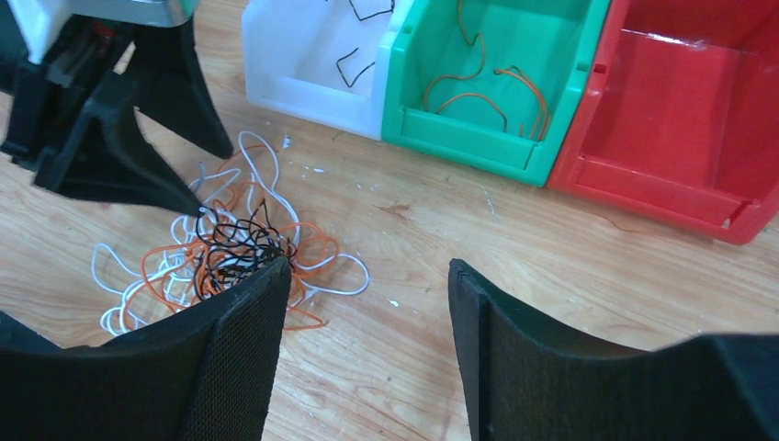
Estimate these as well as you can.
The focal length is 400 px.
(1) Given that the green plastic bin at (542, 34) won't move, must the red bin at (669, 153) go left or right to reach it?
Options: right | left
Solution: left
(2) Moving 0.1m along the pointing direction, do the gripper's fingertips overshoot the green plastic bin at (542, 34)?
Options: No | Yes
Solution: No
(3) To place the green plastic bin at (542, 34) at the red bin at (669, 153), would a person move it down or up in the picture?
Options: down | up
Solution: down
